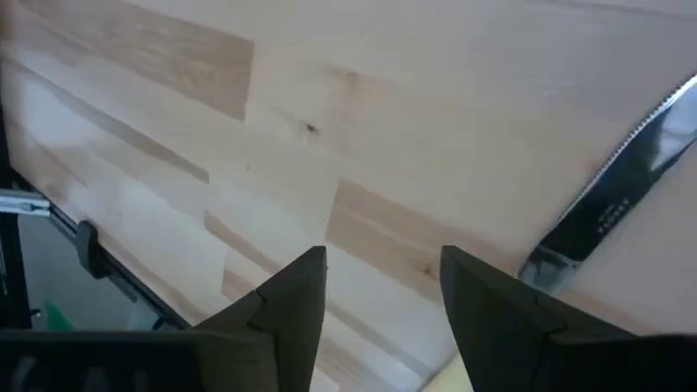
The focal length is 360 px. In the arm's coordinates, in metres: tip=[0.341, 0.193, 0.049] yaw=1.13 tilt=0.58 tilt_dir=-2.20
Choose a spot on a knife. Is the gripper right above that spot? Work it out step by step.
Knife: at (661, 137)
Where the gripper would land: (448, 210)
Gap right in the picture ≈ 0.068 m
Gap up in the picture ≈ 0.036 m
Picture right, in the arm's axes = (cos(yaw), sin(yaw)) = (cos(1.13), sin(1.13)) = (0.427, 0.904)
Picture up, in the arm's axes = (-sin(yaw), cos(yaw)) = (-0.904, 0.427)
Move = gap right × picture right + gap up × picture up = 0.068 × (0.427, 0.904) + 0.036 × (-0.904, 0.427) = (-0.004, 0.077) m
Goal = tip + move = (0.341, 0.193) + (-0.004, 0.077) = (0.337, 0.270) m
Length of the move = √((-0.004)² + 0.077²) = 0.077 m
Lined up (within 0.02 m)? 0.077 ≥ 0.02, so no
